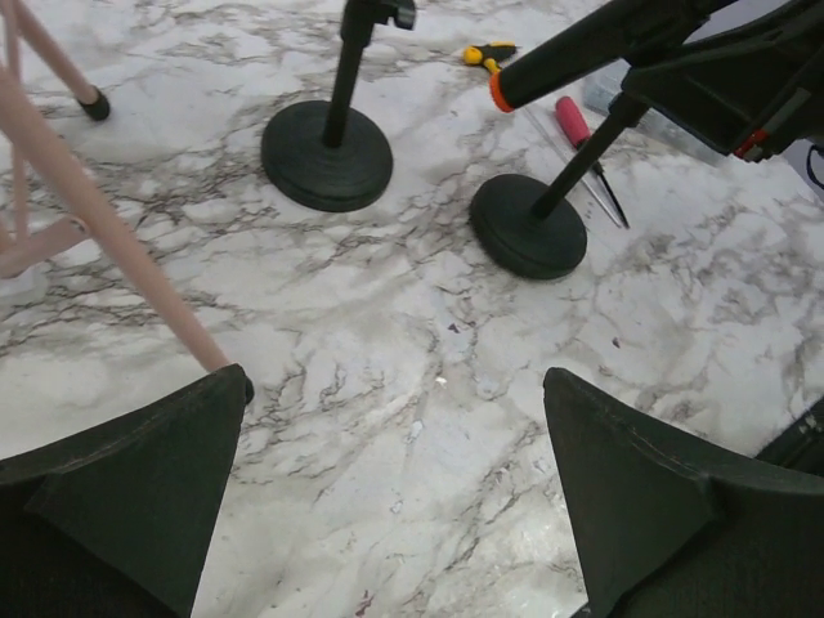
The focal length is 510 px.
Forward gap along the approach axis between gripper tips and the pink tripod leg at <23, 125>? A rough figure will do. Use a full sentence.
The forward distance from the fingertips along the gripper's pointing direction to the pink tripod leg at <23, 125> is 0.07m.

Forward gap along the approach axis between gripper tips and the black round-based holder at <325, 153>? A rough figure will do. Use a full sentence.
The forward distance from the fingertips along the gripper's pointing direction to the black round-based holder at <325, 153> is 0.28m.

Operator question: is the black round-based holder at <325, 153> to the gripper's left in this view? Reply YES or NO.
YES

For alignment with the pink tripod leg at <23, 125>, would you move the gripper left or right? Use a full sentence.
Aligning the TCP with the pink tripod leg at <23, 125> requires a shift to the left.

